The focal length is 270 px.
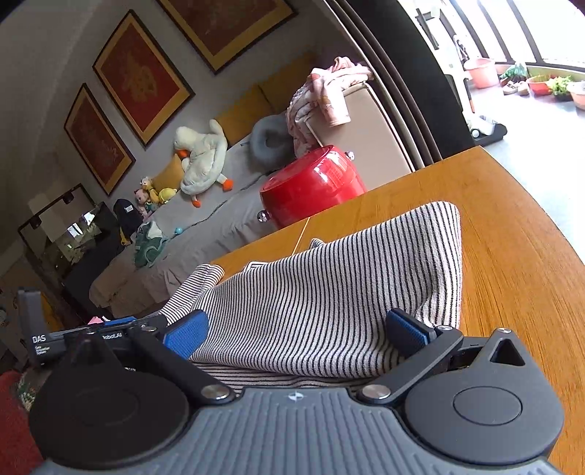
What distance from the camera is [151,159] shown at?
80.81 inches

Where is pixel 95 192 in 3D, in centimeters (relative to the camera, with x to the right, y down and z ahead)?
(-227.0, -62.8, 243.3)

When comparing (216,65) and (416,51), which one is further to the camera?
(216,65)

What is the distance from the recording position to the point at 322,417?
4.6 centimetres

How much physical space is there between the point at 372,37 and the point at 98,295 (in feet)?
8.836

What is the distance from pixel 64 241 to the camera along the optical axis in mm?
2181

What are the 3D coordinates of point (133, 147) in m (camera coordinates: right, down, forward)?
(-1.467, -0.908, 2.020)

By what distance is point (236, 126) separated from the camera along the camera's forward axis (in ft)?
5.412

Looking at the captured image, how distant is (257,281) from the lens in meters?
0.251

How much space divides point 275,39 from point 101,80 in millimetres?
1712

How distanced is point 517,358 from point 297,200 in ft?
1.941

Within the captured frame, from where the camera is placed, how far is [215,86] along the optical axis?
1599 millimetres

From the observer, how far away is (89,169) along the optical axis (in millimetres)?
2271

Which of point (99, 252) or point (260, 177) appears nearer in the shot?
point (260, 177)

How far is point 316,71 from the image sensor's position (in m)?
0.774

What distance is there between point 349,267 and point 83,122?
3143mm

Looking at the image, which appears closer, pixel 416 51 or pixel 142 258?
pixel 416 51

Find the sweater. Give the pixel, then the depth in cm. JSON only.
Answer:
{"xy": [347, 285], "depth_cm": 18.5}
